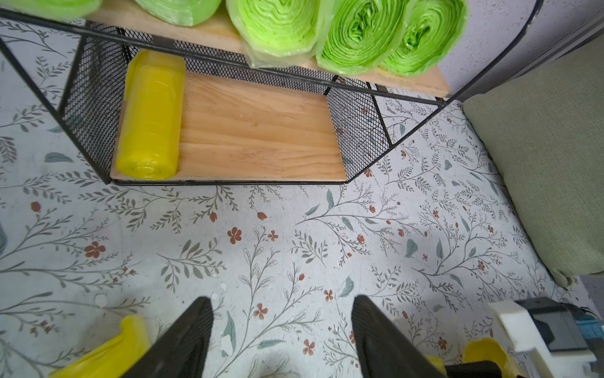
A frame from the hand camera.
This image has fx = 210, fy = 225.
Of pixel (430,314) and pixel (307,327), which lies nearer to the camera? pixel (307,327)
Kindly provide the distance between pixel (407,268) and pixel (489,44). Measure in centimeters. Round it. 54cm
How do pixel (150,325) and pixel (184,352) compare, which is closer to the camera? pixel (184,352)
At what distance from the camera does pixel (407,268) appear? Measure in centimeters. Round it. 30cm
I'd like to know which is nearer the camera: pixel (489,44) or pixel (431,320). pixel (431,320)
